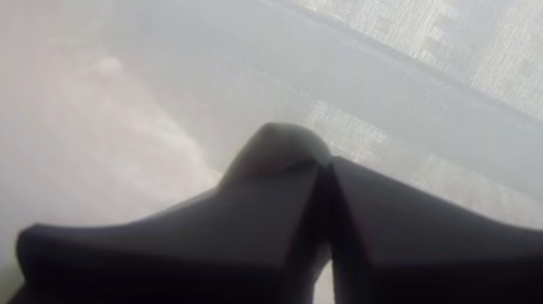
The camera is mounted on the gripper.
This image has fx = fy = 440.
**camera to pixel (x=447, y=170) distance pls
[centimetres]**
32.5 cm

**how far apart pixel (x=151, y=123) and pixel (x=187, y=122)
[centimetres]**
3.7 cm

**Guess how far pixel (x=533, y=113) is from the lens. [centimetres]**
28.5 cm

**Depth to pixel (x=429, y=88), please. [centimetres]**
30.2 cm

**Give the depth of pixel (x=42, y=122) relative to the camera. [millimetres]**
425 mm

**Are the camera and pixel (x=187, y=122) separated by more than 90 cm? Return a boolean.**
False

